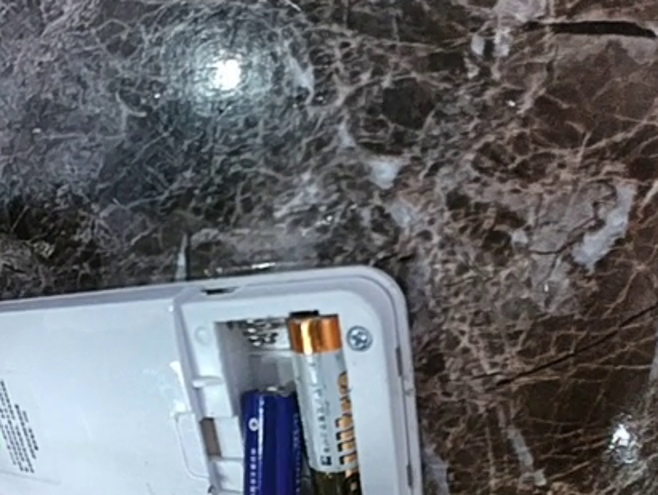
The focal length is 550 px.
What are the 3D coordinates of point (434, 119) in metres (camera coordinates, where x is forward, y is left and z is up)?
(0.086, -0.017, 0.021)

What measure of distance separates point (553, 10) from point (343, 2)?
0.035m

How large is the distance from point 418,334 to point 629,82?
2.17 inches

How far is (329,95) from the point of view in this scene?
91mm

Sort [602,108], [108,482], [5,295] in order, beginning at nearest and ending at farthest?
[602,108] < [108,482] < [5,295]

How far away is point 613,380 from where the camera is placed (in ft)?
0.275

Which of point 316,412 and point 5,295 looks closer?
point 316,412

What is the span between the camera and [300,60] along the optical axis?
9.1cm

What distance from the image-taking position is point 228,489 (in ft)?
0.305

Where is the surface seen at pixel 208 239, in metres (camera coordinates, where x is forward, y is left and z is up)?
(0.102, 0.023, 0.002)

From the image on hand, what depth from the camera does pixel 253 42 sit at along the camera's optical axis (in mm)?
93

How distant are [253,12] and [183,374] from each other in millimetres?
65

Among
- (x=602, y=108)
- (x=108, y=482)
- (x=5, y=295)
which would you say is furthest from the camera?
(x=5, y=295)

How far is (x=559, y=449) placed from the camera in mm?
89

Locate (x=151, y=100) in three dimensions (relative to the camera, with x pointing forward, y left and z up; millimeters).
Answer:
(101, 34, 29)

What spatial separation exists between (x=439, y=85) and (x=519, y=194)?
0.021m

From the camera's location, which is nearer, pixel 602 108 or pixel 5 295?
pixel 602 108

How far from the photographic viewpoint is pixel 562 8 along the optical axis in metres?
0.077

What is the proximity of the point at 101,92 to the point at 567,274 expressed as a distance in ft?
0.313

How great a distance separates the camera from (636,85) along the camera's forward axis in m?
0.076

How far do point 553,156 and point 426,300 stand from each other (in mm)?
32

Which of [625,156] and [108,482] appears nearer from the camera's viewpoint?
[625,156]

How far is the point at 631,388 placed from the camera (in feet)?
0.273
